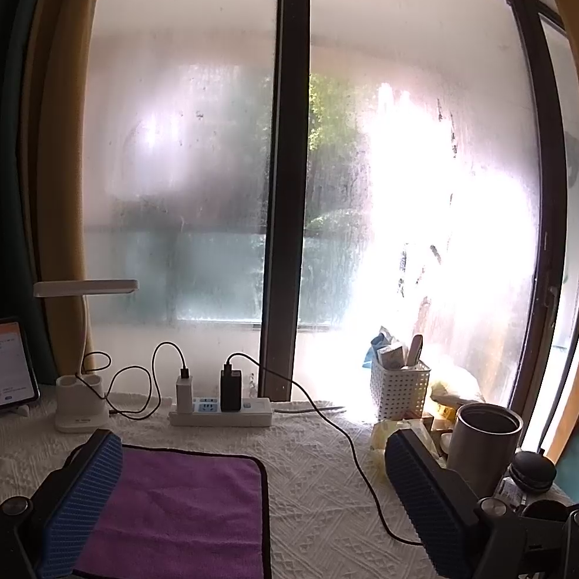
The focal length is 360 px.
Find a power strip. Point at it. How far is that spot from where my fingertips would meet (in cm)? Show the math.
Where the fingertips would meet: at (256, 430), depth ≈ 12.9 cm
Power strip: at (256, 413), depth ≈ 65.8 cm
Forward = object depth - fingertip depth = 65.8 - 12.9 = 52.9 cm
Right of the fingertips ≈ 0.6 cm
Down from the fingertips ≈ 11.6 cm
Distance = √(forward² + right² + down²) = √(52.9² + 0.6² + 11.6²) = 54.2 cm
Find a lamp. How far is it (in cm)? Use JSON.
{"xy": [80, 408], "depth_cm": 61.3}
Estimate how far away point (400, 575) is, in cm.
31.0
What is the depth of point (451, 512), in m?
0.070
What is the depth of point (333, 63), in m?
0.676
